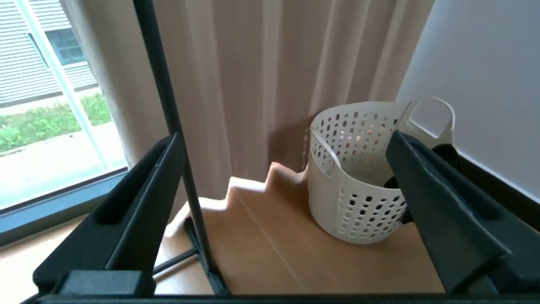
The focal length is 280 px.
what depth is the spot at pixel (x=397, y=247) at
(Unit: cm)
90.6 cm
Estimate the true distance between the spot at pixel (x=105, y=127) and the spot at pixel (x=397, y=247). (Unit: cm)
105.6 cm
Is the spot at pixel (x=185, y=123) farther from the camera than the spot at pixel (x=105, y=127), or is it the other way around?
the spot at pixel (x=105, y=127)
is the spot at pixel (x=359, y=56) nearer to camera compared to the spot at pixel (x=305, y=67)
Yes or no?
no
I want to know how far the spot at pixel (x=342, y=240) is from the camera. (Unit: cm)
92.4 cm
